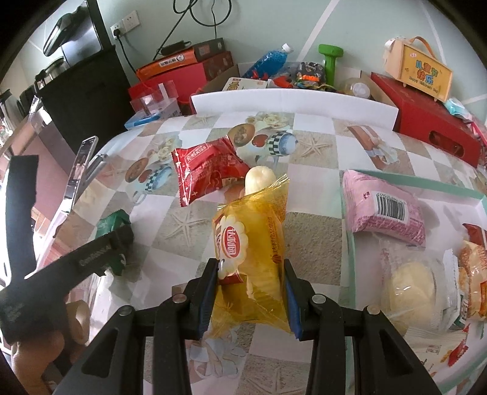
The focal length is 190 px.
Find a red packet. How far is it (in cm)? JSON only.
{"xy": [207, 167], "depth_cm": 16.8}
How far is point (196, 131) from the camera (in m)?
0.277
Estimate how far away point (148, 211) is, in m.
0.207
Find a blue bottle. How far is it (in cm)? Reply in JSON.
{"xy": [274, 59], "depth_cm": 38.7}
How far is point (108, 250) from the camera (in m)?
0.138
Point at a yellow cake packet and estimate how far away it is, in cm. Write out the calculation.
Position in the image: (247, 227)
Endpoints: (215, 255), (283, 255)
Apparent size = 283 - 215 = 68 px
Actual size: about 4.1 cm
Distance from the camera = focal length * actual size / apparent size = 190 * 4.1 / 68 = 11.5 cm
